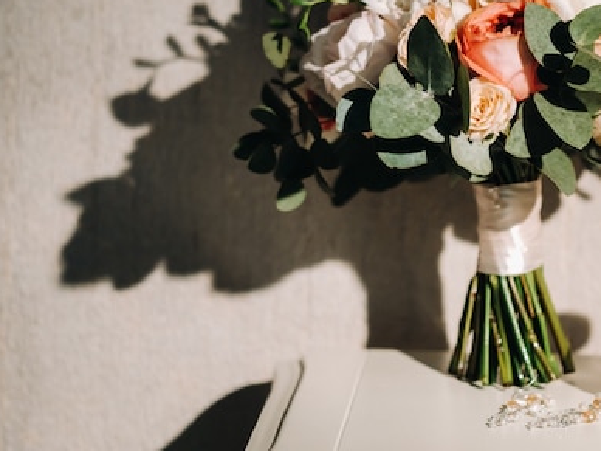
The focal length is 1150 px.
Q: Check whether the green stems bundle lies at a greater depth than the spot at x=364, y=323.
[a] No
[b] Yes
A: a
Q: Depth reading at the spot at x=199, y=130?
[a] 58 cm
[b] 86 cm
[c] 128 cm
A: b
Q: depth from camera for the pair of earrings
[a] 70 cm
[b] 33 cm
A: a
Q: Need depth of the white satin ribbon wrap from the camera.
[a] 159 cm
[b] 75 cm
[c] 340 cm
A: b
